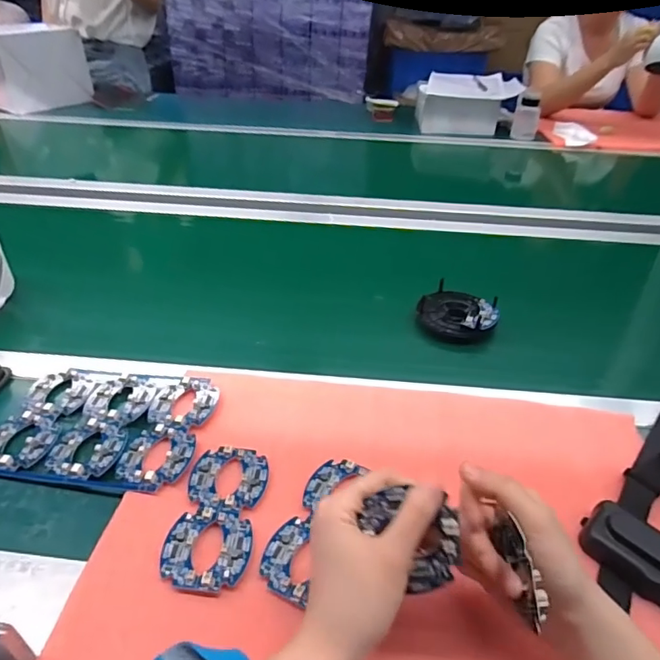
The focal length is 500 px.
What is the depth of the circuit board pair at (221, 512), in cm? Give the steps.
Edges: (244, 448), (190, 592)
Physical span ≈ 12.9 cm
Span in the image = sqrt((244 - 190)^2 + (592 - 448)^2) = 154 px
Depth = focal length * physical span / span in the image = 500 * 12.9 / 154 = 41.9 cm
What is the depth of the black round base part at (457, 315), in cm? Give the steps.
Edges: (418, 301), (495, 328)
Physical span ≈ 11.0 cm
Span in the image = sqrt((495 - 418)^2 + (328 - 301)^2) = 82 px
Depth = focal length * physical span / span in the image = 500 * 11.0 / 82 = 67.1 cm
